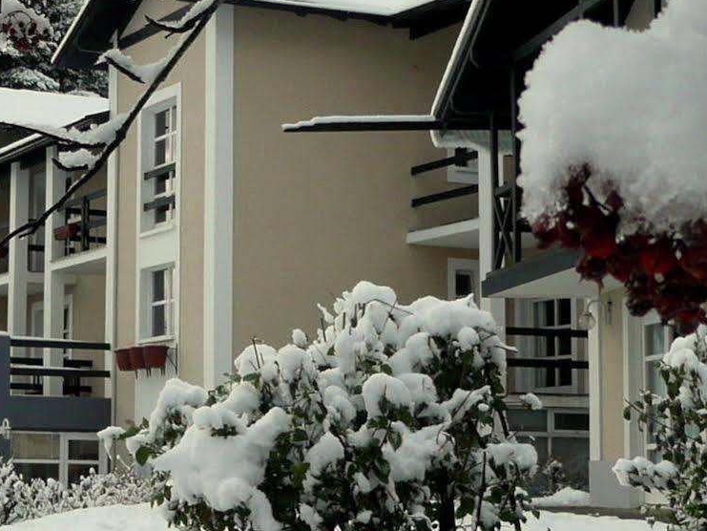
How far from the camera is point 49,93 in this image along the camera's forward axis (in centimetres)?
2610

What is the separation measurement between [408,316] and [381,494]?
738 millimetres

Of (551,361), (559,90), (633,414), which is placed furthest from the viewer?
(551,361)

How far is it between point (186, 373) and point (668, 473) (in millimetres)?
13157

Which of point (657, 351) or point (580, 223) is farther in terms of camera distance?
point (657, 351)

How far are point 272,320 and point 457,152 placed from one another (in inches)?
123

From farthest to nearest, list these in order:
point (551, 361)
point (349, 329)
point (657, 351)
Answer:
point (551, 361)
point (657, 351)
point (349, 329)

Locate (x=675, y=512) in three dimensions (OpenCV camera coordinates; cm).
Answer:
(127, 97, 607)

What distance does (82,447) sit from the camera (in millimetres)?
21053

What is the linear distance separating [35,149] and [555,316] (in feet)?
28.7

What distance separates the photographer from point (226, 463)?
16.7ft

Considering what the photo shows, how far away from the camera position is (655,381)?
1358 cm

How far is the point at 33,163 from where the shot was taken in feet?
77.4

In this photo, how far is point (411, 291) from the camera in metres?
19.2

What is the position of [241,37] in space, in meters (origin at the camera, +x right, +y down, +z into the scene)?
(-1.40, -2.86, 18.72)

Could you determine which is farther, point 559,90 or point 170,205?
point 170,205

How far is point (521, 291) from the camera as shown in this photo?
1412cm

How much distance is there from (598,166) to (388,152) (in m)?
18.7

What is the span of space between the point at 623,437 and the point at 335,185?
6443 mm

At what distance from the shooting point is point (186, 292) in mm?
19030

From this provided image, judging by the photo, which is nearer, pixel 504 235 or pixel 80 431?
pixel 504 235

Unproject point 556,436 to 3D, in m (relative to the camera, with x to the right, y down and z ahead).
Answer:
(2.37, 2.00, 17.87)

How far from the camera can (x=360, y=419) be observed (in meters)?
5.29
